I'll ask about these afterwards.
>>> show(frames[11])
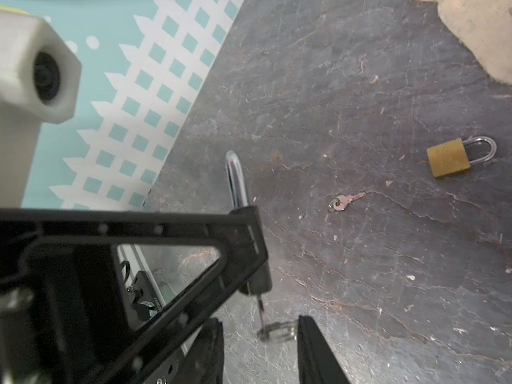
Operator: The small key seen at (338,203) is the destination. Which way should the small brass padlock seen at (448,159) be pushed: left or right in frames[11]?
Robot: left
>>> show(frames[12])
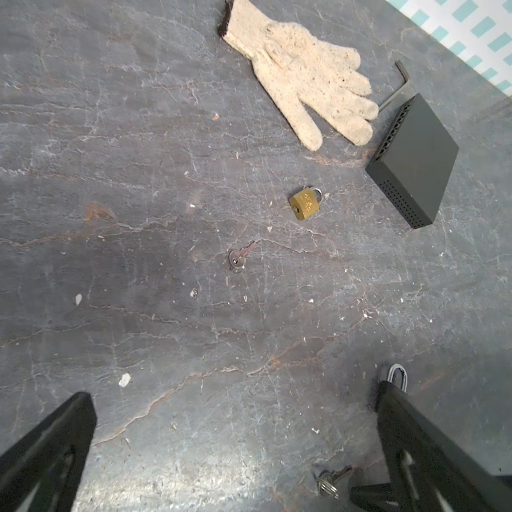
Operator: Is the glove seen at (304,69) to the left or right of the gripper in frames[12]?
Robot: right
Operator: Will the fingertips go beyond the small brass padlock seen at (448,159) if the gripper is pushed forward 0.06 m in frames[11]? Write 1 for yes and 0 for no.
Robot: 0
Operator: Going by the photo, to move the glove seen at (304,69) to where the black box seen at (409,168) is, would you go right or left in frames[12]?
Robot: right
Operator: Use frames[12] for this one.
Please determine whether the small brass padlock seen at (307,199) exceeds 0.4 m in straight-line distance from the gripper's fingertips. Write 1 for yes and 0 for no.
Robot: 0
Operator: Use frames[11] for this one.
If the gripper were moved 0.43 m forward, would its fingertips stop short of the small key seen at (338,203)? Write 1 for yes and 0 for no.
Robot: 0
